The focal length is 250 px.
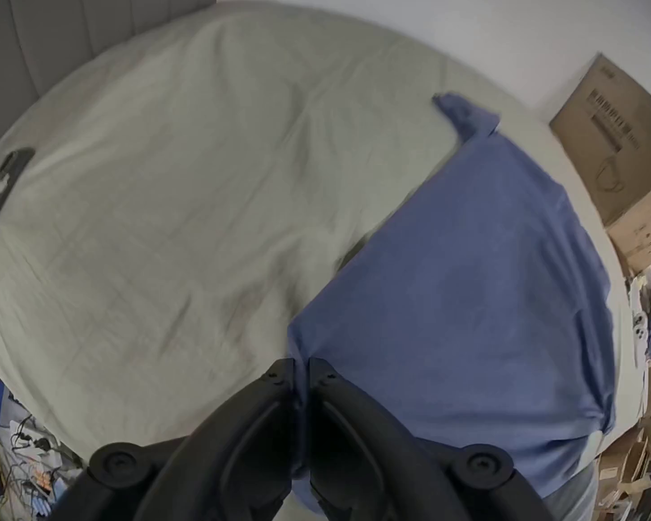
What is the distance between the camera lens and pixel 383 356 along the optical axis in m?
0.159

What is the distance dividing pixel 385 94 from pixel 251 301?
0.362m

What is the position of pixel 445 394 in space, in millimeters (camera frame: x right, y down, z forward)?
(89, 98, 158)

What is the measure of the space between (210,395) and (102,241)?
0.486ft

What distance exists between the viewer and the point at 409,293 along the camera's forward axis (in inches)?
7.17

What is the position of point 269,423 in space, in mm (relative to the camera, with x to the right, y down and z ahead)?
(-15, 48, 64)

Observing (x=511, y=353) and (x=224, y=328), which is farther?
(x=511, y=353)

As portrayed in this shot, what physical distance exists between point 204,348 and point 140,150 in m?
0.207

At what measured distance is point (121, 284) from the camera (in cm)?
14.4

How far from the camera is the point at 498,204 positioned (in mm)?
256

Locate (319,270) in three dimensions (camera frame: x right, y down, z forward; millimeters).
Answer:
(-5, 7, 189)

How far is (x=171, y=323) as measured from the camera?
0.477 feet

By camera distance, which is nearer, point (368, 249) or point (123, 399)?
point (123, 399)

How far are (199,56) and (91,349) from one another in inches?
17.41

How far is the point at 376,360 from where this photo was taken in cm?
15.7

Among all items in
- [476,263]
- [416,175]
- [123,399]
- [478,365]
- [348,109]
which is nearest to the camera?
[123,399]

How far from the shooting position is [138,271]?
0.498 ft

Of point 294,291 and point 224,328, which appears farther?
point 294,291

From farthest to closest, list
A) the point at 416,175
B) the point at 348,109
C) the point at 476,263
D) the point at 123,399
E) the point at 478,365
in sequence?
1. the point at 348,109
2. the point at 416,175
3. the point at 476,263
4. the point at 478,365
5. the point at 123,399

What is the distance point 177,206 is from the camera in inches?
7.11

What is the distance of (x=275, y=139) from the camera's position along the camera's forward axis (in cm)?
23.5

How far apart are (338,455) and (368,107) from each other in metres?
0.361

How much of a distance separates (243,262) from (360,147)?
17.9 centimetres
